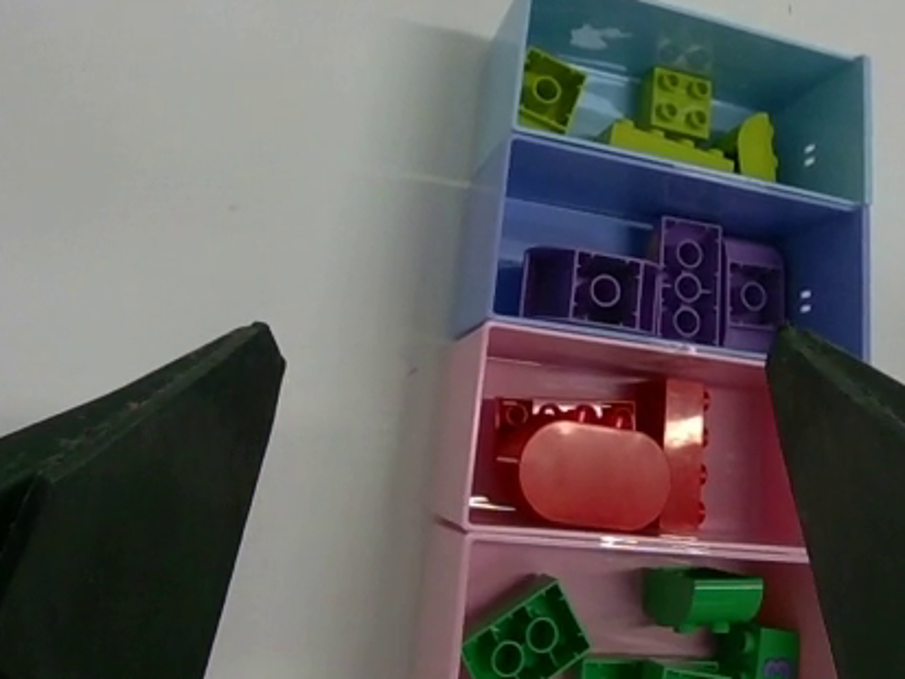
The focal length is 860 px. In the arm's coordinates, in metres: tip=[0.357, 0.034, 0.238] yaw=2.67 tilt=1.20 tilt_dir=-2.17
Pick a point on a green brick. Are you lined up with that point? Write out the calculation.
Green brick: pixel (533, 638)
Where the gripper would land if lowered straight down: (372, 443)
Error right in the image ≈ 0.066 m
Error up in the image ≈ -0.077 m
Image right, in the arm's axes = (cos(yaw), sin(yaw)) = (cos(2.67), sin(2.67)) = (-0.891, 0.454)
Image up, in the arm's axes = (-sin(yaw), cos(yaw)) = (-0.454, -0.891)
Move = error right × image right + error up × image up = 0.066 × (-0.891, 0.454) + (-0.077) × (-0.454, -0.891) = (-0.024, 0.099) m
Goal = tip + move = (0.357, 0.034) + (-0.024, 0.099) = (0.333, 0.133) m
Length of the move = √((-0.024)² + 0.099²) = 0.102 m
Lined up (within 0.02 m)? 0.102 ≥ 0.02, so no
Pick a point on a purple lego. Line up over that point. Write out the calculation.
Purple lego: pixel (573, 283)
Where the gripper would land if lowered straight down: (372, 443)
Error right in the image ≈ 0.074 m
Error up in the image ≈ 0.062 m
Image right, in the arm's axes = (cos(yaw), sin(yaw)) = (cos(2.67), sin(2.67)) = (-0.891, 0.454)
Image up, in the arm's axes = (-sin(yaw), cos(yaw)) = (-0.454, -0.891)
Move = error right × image right + error up × image up = 0.074 × (-0.891, 0.454) + 0.062 × (-0.454, -0.891) = (-0.094, -0.022) m
Goal = tip + move = (0.357, 0.034) + (-0.094, -0.022) = (0.263, 0.012) m
Length of the move = √((-0.094)² + (-0.022)²) = 0.097 m
Already lined up (within 0.02 m)? 0.097 ≥ 0.02, so no
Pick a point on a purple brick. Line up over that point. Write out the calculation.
Purple brick: pixel (684, 244)
Where the gripper would land if lowered straight down: (372, 443)
Error right in the image ≈ 0.136 m
Error up in the image ≈ 0.091 m
Image right, in the arm's axes = (cos(yaw), sin(yaw)) = (cos(2.67), sin(2.67)) = (-0.891, 0.454)
Image up, in the arm's axes = (-sin(yaw), cos(yaw)) = (-0.454, -0.891)
Move = error right × image right + error up × image up = 0.136 × (-0.891, 0.454) + 0.091 × (-0.454, -0.891) = (-0.162, -0.019) m
Goal = tip + move = (0.357, 0.034) + (-0.162, -0.019) = (0.195, 0.015) m
Length of the move = √((-0.162)² + (-0.019)²) = 0.163 m
Already lined up (within 0.02 m)? 0.163 ≥ 0.02, so no
